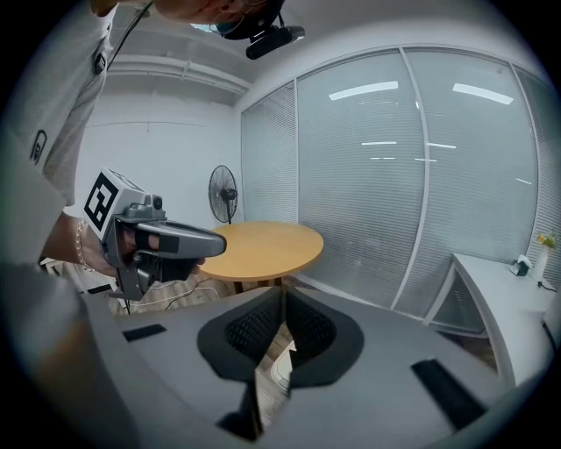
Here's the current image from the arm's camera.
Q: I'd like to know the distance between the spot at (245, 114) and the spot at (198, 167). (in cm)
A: 105.5 cm
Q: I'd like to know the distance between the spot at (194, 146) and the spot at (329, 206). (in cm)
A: 188.5 cm
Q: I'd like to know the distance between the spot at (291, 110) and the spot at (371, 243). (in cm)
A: 149.5 cm
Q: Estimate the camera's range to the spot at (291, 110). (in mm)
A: 1144 mm
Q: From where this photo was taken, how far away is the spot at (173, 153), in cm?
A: 130.8 cm
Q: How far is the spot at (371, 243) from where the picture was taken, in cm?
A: 95.7 cm
